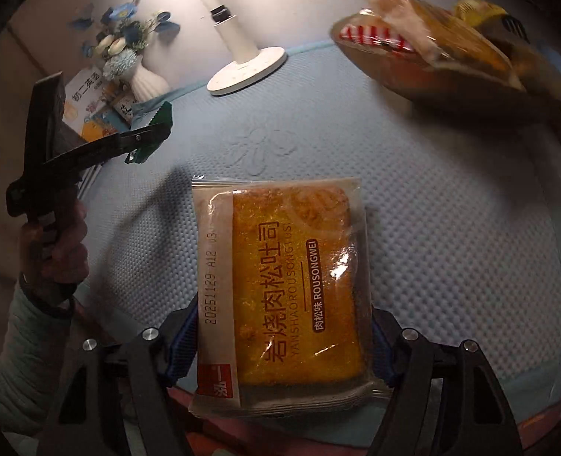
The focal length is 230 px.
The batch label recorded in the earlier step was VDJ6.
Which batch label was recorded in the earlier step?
The recorded batch label was VDJ6.
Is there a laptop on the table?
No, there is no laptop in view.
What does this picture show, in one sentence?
It shows a gripper close to a wrapped snack on a table covered with a textured cloth.
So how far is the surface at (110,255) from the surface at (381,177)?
33.6 centimeters
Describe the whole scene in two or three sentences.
A clear-wrapped, golden-brown snack with Chinese writing lies on a pale, textured tablecloth, with black gripper jaws at the bottom of the view. A hand holding a black device is on the left, and a white vase of blue and white flowers stands behind it. An open bag with shiny wrapped items is at the top right.
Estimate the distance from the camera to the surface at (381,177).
14.9 centimeters
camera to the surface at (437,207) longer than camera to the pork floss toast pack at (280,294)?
yep
